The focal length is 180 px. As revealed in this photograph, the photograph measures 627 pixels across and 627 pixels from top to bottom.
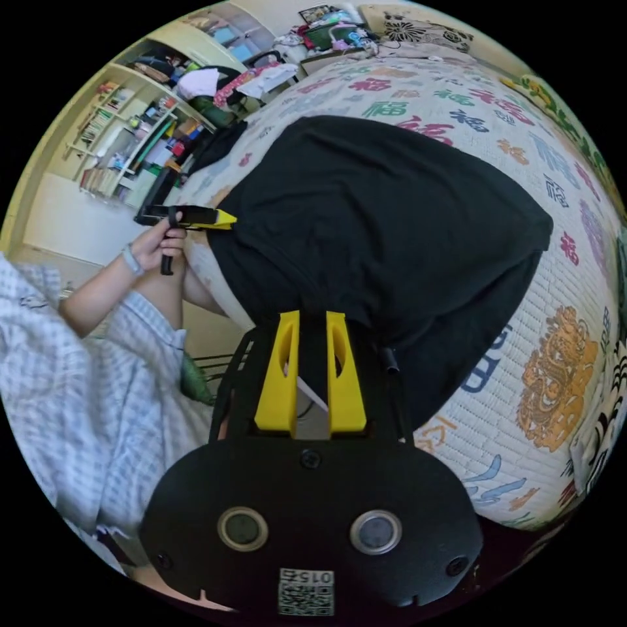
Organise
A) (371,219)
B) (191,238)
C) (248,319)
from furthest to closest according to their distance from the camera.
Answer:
1. (191,238)
2. (248,319)
3. (371,219)

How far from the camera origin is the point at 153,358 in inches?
9.79

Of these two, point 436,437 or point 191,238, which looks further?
point 191,238

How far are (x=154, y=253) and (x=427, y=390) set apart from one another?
464 millimetres

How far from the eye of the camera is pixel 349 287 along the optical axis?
0.622 ft

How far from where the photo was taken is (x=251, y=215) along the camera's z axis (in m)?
0.272

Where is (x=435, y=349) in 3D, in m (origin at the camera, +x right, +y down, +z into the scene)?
(0.114, 0.030, 0.146)

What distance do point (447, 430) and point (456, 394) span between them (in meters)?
0.037

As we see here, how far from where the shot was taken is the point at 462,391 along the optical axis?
0.132 meters

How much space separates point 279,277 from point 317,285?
2.21 inches

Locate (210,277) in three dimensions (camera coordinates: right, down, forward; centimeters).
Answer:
(-19.9, -7.7, 31.9)

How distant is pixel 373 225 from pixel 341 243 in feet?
0.139

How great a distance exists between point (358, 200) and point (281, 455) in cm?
24.4

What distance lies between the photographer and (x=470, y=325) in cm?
13.3

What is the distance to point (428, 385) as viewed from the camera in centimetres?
14.4

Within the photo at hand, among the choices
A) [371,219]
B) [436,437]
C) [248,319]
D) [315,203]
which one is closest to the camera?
[436,437]

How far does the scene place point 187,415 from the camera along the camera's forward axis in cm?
21.9

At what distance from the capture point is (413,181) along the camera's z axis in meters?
0.168

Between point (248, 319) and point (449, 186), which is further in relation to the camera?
point (248, 319)

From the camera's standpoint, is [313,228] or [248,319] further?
[248,319]

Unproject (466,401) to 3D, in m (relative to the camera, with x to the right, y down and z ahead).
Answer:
(0.149, 0.082, 0.128)

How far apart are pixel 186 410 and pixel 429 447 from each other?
333 mm

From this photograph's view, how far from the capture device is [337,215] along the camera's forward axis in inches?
8.05
